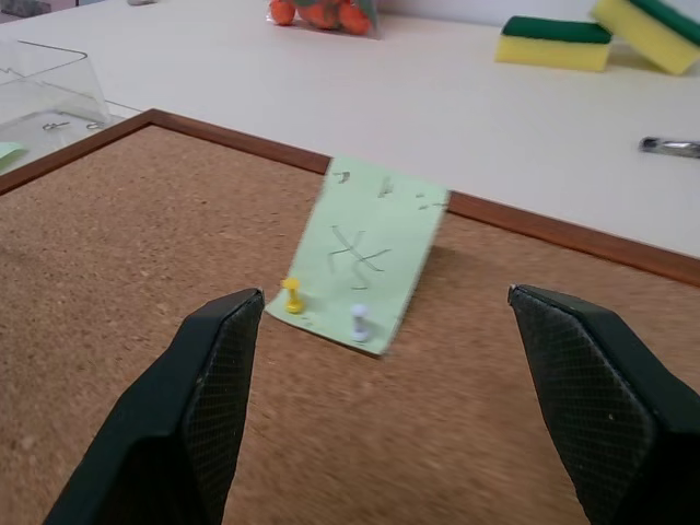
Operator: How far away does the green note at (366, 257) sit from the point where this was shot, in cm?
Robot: 17.1 centimetres
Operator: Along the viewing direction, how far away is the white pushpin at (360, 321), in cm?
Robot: 16.1 centimetres
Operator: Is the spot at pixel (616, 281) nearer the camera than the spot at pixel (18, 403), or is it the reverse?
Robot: the spot at pixel (18, 403)
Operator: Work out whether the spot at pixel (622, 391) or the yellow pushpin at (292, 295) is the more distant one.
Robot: the yellow pushpin at (292, 295)
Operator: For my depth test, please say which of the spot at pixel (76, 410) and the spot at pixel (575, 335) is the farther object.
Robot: the spot at pixel (76, 410)
